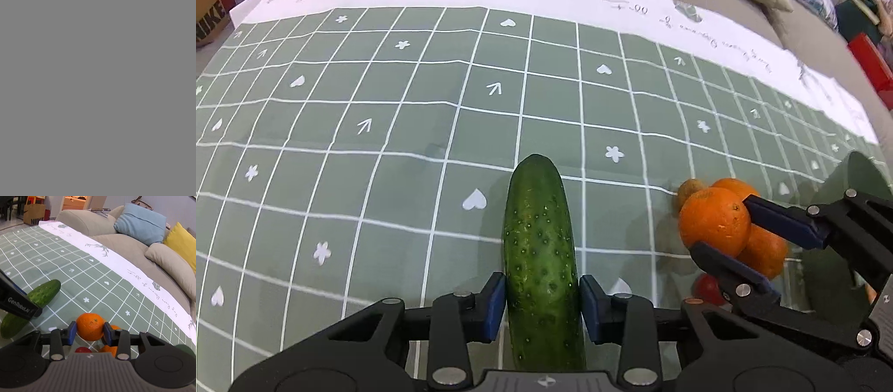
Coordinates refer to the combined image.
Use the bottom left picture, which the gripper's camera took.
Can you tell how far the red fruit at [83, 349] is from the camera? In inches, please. 6.5
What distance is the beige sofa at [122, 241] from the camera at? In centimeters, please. 64.2
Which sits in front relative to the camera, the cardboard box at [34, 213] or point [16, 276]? point [16, 276]
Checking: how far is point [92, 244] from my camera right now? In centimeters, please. 47.2
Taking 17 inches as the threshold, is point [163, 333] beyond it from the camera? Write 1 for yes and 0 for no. 0
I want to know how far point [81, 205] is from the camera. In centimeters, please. 271.6
